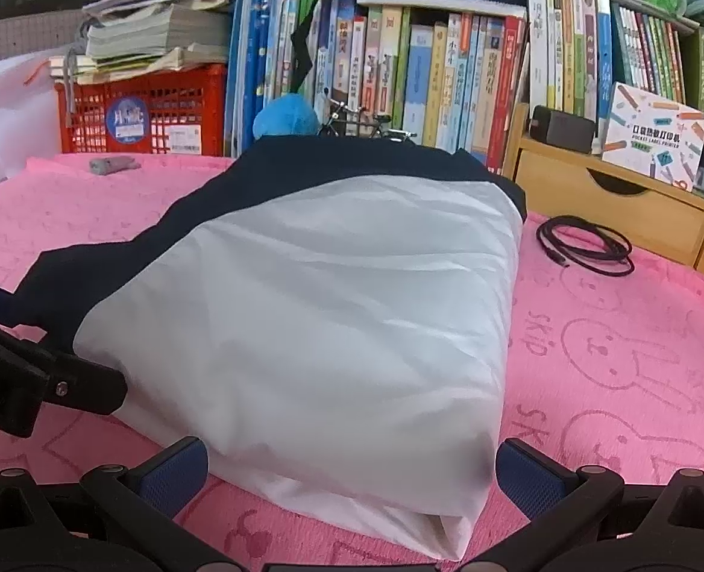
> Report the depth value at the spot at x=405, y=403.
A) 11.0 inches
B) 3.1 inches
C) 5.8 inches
C)
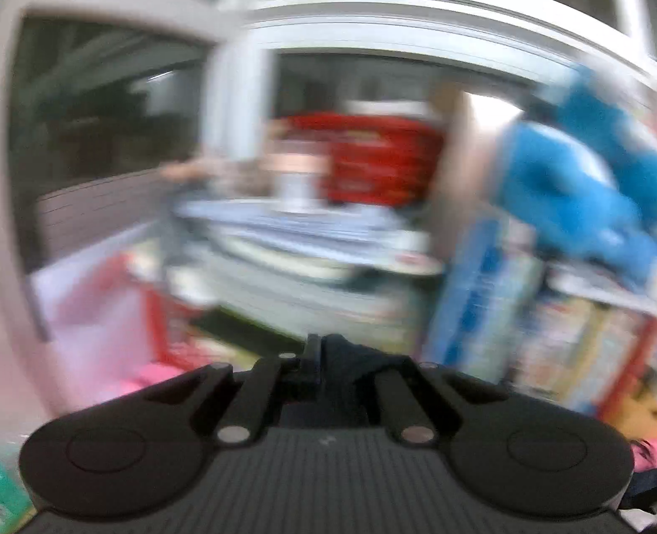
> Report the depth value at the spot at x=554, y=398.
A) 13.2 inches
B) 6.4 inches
A)
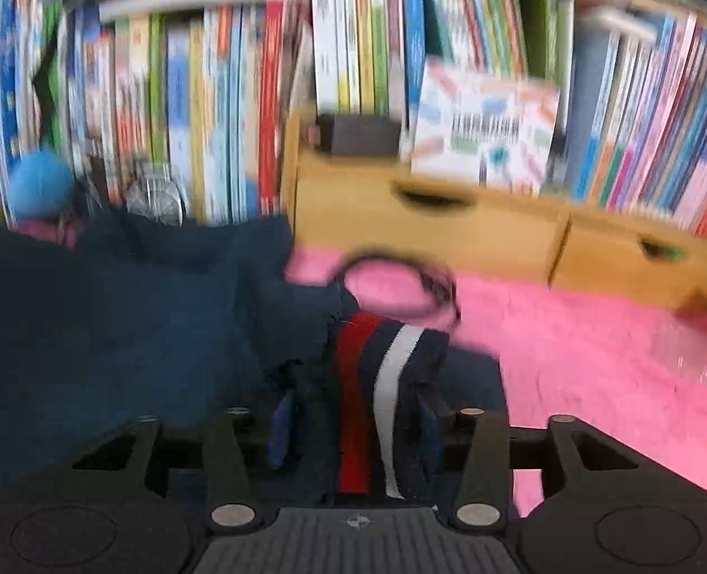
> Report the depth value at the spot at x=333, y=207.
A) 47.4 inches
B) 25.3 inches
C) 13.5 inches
C)
